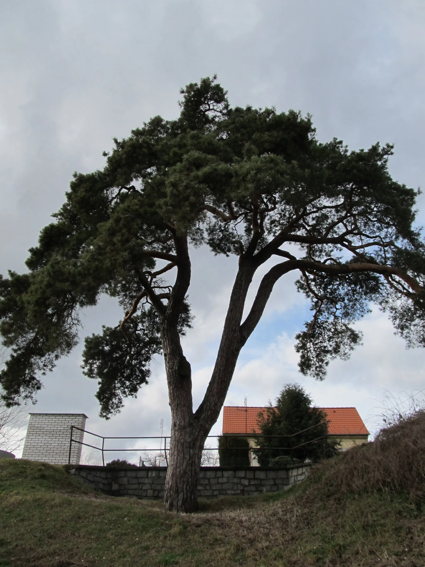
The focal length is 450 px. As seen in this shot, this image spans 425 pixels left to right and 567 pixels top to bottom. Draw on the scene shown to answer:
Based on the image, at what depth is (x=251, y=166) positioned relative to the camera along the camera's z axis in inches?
269

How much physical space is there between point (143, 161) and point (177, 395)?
4.52m

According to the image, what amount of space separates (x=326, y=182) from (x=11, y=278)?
6.15 meters

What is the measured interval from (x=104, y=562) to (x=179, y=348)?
3.96 m

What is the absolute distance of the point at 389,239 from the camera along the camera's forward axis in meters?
9.24

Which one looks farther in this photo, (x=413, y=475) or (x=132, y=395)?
(x=132, y=395)

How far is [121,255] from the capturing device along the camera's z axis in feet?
23.8

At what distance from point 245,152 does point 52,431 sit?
855 cm

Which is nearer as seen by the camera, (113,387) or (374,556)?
(374,556)

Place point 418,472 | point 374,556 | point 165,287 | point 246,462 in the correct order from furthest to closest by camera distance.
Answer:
1. point 246,462
2. point 165,287
3. point 418,472
4. point 374,556

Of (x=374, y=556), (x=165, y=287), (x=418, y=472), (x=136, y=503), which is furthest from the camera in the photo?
(x=165, y=287)

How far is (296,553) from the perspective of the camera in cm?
525

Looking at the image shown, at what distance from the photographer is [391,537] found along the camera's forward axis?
16.2 ft

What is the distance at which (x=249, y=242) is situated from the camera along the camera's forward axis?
9.77 m

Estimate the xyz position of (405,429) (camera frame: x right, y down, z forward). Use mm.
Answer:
(2717, 2056, 6301)

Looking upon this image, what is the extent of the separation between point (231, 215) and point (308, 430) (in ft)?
22.6

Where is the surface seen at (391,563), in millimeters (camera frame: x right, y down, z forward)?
(1784, 2799, 4473)

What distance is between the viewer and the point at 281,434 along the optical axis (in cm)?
1265

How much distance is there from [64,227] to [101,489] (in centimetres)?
592

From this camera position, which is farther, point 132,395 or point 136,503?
point 132,395

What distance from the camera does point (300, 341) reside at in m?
10.7

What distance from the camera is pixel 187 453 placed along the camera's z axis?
7.68 m

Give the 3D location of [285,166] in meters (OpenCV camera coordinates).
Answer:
(1.16, -1.86, 7.12)
